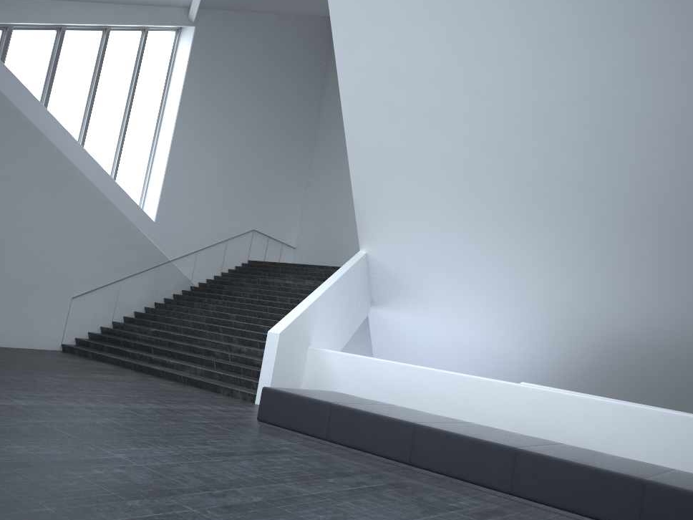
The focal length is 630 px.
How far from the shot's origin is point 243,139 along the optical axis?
2140 centimetres

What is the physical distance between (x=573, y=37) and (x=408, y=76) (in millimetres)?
3422

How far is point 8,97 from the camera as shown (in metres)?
13.2

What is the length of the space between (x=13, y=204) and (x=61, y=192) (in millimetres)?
1268

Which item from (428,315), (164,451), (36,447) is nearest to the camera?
(36,447)

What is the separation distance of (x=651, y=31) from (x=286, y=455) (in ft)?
23.2

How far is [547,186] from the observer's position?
11.2m

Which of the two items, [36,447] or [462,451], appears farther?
[462,451]

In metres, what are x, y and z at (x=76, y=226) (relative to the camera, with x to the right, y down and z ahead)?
(-6.44, -0.79, 15.22)

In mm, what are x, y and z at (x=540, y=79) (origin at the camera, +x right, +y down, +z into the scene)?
(3050, -2825, 9905)

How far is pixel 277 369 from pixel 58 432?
5.32 metres

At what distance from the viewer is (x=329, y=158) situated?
25.6 metres

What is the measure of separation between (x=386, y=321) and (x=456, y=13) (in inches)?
400

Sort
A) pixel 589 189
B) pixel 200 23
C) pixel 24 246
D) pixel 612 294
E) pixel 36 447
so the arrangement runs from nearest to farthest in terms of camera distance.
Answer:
pixel 36 447
pixel 589 189
pixel 612 294
pixel 24 246
pixel 200 23

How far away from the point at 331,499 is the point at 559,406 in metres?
5.47

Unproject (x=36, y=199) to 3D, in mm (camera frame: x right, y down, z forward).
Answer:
(-6857, -1337, 14107)

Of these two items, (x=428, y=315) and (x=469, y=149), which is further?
(x=428, y=315)

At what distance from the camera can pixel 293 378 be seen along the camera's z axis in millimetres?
12195

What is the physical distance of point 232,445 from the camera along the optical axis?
22.7ft

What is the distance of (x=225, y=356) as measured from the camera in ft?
43.6

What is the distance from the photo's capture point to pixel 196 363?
524 inches

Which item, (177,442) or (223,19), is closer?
(177,442)

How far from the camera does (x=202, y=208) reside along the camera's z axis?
19.7m
